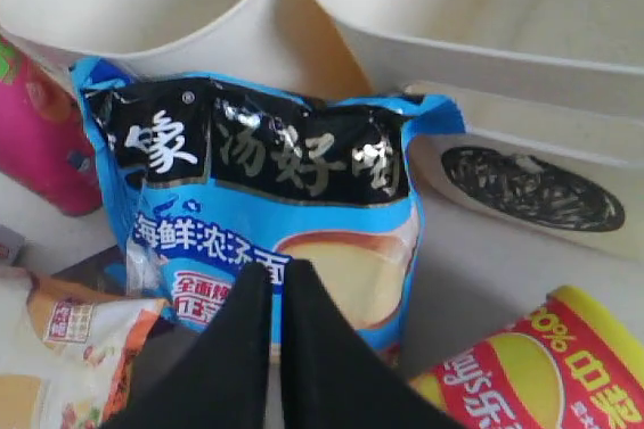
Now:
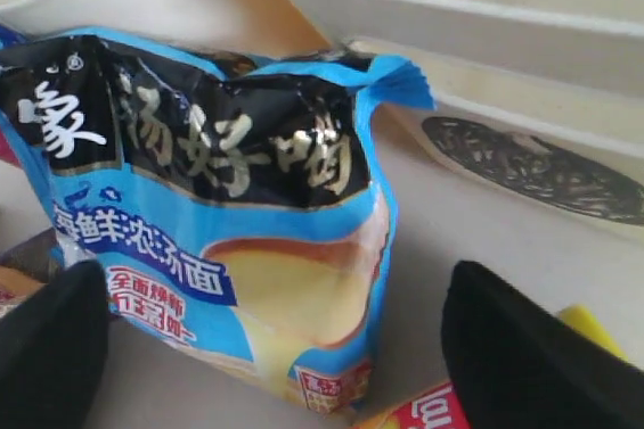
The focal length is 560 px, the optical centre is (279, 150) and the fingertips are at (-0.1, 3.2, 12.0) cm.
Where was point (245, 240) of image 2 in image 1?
[314, 234]
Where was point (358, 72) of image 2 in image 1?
[413, 105]
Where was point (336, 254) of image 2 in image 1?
[384, 245]
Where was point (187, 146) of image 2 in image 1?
[279, 157]
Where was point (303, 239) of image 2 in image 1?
[361, 231]
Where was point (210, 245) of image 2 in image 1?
[284, 239]
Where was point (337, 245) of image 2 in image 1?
[386, 237]
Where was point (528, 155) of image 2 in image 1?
[524, 175]
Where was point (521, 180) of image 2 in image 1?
[515, 201]
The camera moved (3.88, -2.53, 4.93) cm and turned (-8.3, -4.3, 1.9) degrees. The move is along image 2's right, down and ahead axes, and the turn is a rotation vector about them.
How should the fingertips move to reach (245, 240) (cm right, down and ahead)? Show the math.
Same point in image 1: (314, 234)
Lens distortion: small
Corrected for the turn = (314, 234) rotated by (8.3, 4.3, -1.9) degrees = (357, 151)
Disparity in x = 357 - 245 = 112 px
Pixels from centre = 357 - 279 = 78 px
Depth = (focal length * move right - pixels from centre * move ahead) / disparity = (560 * 3.88 - 78 * 4.93) / 112 = (2172.8 - 384.54) / 112 = 1788.26 / 112 = 16.0 cm
Right of the camera = (x - centre x) * depth / focal length = (245 - 279) * 16.0 / 560 = -1.0 cm
Down from the camera = (y - centre y) * depth / focal length = (240 - 150) * 16.0 / 560 = 2.6 cm
From the fingertips = (right, down, depth) - fingertips = (-1.0, 2.6, 16.0) - (-0.1, 3.2, 12.0) = (-0.9, -0.6, 4.0) cm
Is that point where the fingertips would close? no
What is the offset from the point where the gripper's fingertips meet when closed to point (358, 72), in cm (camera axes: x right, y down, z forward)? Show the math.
Same point in image 1: (413, 105)
Lens distortion: small
Corrected for the turn = (413, 105) rotated by (8.3, 4.3, -1.9) degrees = (459, 14)
Disparity in x = 459 - 358 = 101 px
Pixels from centre = 459 - 279 = 180 px
Depth = (focal length * move right - pixels from centre * move ahead) / disparity = (560 * 3.88 - 180 * 4.93) / 101 = (2172.8 - 887.4) / 101 = 1285.4 / 101 = 12.7 cm
Right of the camera = (x - centre x) * depth / focal length = (358 - 279) * 12.7 / 560 = 1.8 cm
Down from the camera = (y - centre y) * depth / focal length = (72 - 150) * 12.7 / 560 = -1.8 cm
From the fingertips = (right, down, depth) - fingertips = (1.8, -1.8, 12.7) - (-0.1, 3.2, 12.0) = (1.9, -5.0, 0.7) cm
Is that point where the fingertips would close? no
